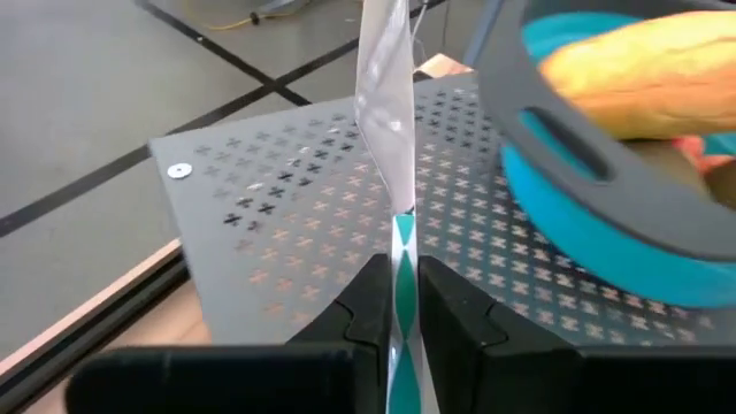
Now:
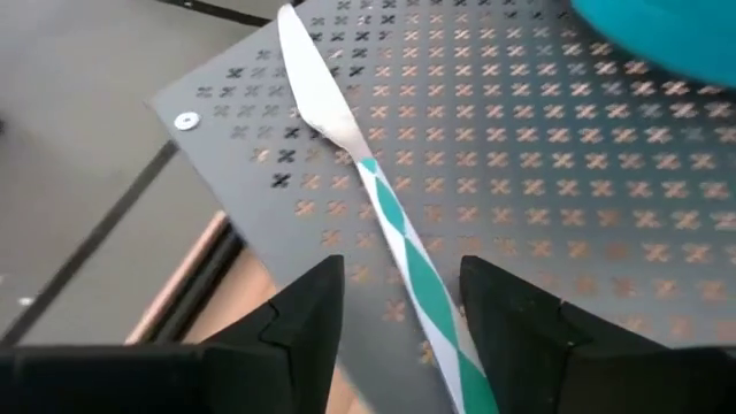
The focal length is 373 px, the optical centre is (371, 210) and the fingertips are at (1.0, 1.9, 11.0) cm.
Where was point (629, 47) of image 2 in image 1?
[539, 227]
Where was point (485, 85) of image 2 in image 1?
[430, 217]
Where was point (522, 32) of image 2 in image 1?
[468, 184]
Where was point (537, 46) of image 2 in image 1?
[476, 198]
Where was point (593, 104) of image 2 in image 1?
[505, 256]
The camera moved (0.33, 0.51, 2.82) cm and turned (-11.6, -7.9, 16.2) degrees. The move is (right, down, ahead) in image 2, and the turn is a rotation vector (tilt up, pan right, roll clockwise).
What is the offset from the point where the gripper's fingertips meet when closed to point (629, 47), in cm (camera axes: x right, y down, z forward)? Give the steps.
Match in image 1: (539, 227)
Lens distortion: small
Corrected for the turn = (539, 227) rotated by (11.6, 7.9, -16.2) degrees = (597, 90)
Disparity in y = 90 - 47 = 43 px
Pixels from centre = 90 - 210 = -120 px
Depth = (focal length * move down - pixels from centre * move ahead) / disparity = (373 * 0.51 - (-120) * 2.82) / 43 = (190.23 - (-338.4)) / 43 = 528.63 / 43 = 12.3 cm
Right of the camera = (x - centre x) * depth / focal length = (629 - 371) * 12.3 / 373 = 8.5 cm
Down from the camera = (y - centre y) * depth / focal length = (47 - 210) * 12.3 / 373 = -5.4 cm
From the fingertips = (right, down, depth) - fingertips = (8.5, -5.4, 12.3) - (1.0, 1.9, 11.0) = (7.5, -7.3, 1.3) cm
Would the fingertips close on that exact spot? no
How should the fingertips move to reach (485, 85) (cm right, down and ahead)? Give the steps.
Match in image 1: (430, 217)
Lens distortion: small
Corrected for the turn = (430, 217) rotated by (11.6, 7.9, -16.2) degrees = (474, 115)
Disparity in y = 115 - 85 = 30 px
Pixels from centre = 115 - 210 = -95 px
Depth = (focal length * move down - pixels from centre * move ahead) / disparity = (373 * 0.51 - (-95) * 2.82) / 30 = (190.23 - (-267.9)) / 30 = 458.13 / 30 = 15.3 cm
Right of the camera = (x - centre x) * depth / focal length = (485 - 371) * 15.3 / 373 = 4.7 cm
Down from the camera = (y - centre y) * depth / focal length = (85 - 210) * 15.3 / 373 = -5.1 cm
From the fingertips = (right, down, depth) - fingertips = (4.7, -5.1, 15.3) - (1.0, 1.9, 11.0) = (3.7, -7.0, 4.3) cm
Would the fingertips close on that exact spot? no
